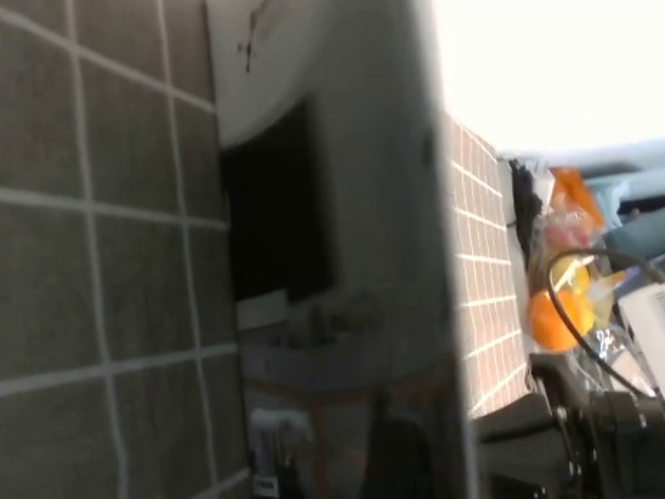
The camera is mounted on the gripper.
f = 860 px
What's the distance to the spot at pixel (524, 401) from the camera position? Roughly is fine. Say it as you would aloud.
Four hundred twenty-six millimetres
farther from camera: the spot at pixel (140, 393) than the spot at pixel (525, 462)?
No
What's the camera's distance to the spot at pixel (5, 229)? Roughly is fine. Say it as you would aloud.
One hundred seventy-seven millimetres
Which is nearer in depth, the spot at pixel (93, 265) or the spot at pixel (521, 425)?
The spot at pixel (93, 265)
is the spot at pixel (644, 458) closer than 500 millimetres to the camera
Yes
